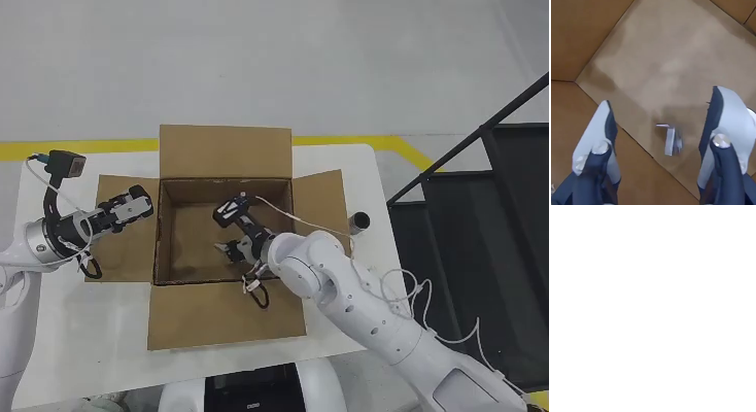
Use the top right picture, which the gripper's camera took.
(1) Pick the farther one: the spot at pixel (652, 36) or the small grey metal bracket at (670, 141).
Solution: spot at pixel (652, 36)
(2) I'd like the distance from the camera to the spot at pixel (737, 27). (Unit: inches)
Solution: 8.5
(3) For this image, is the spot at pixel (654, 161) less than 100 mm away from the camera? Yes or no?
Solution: No.
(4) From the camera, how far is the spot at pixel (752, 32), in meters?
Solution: 0.214
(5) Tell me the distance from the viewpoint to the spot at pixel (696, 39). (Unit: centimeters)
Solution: 23.2
